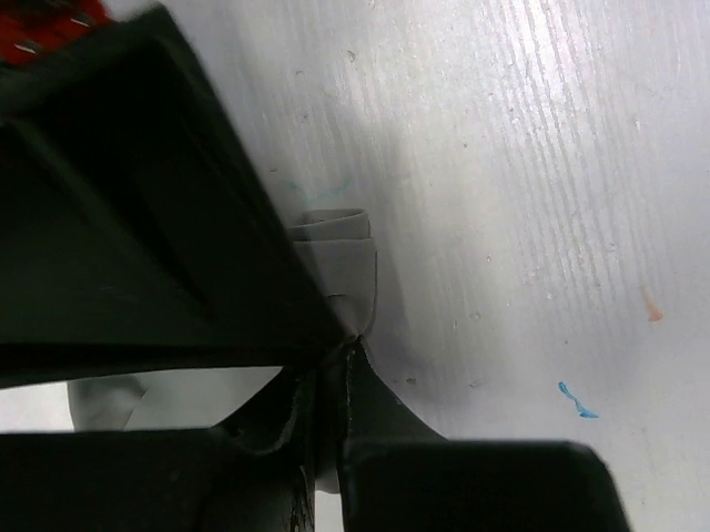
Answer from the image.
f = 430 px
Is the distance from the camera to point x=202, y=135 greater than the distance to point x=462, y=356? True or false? False
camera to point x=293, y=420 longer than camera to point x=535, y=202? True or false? False
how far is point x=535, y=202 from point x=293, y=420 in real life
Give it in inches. 3.7 inches
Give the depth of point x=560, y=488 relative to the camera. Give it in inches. 1.2 inches
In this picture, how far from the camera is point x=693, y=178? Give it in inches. 4.7 inches
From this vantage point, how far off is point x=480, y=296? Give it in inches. 5.4 inches
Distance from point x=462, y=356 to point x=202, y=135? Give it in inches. 4.1 inches
